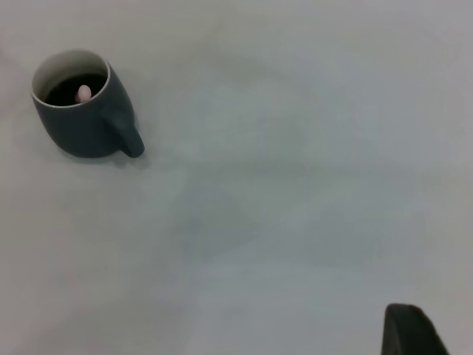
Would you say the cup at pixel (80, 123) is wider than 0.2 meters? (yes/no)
No.
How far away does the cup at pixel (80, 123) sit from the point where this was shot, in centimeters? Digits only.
52.8
